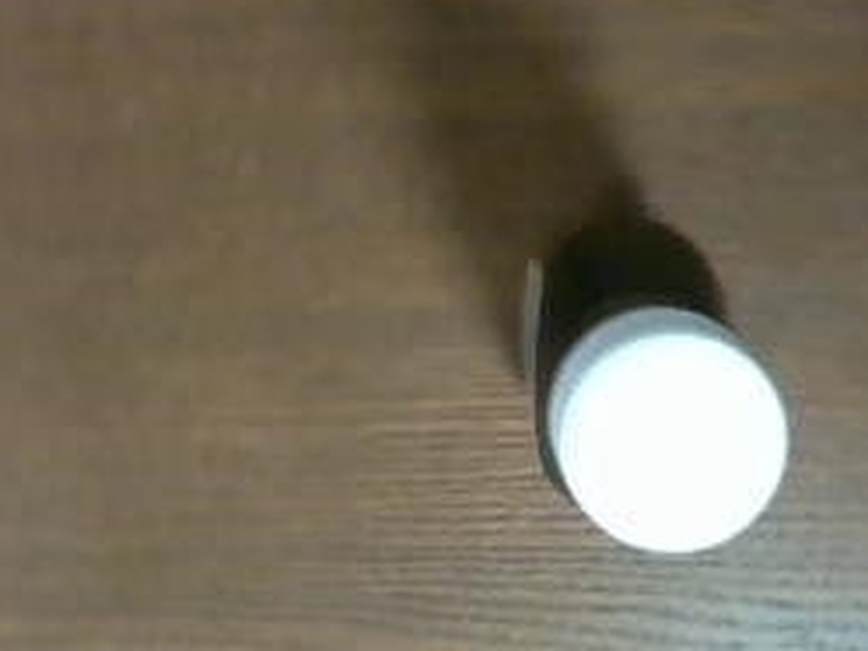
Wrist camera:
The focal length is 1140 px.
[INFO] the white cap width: 34 millimeters.
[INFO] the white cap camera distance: 147 millimeters.
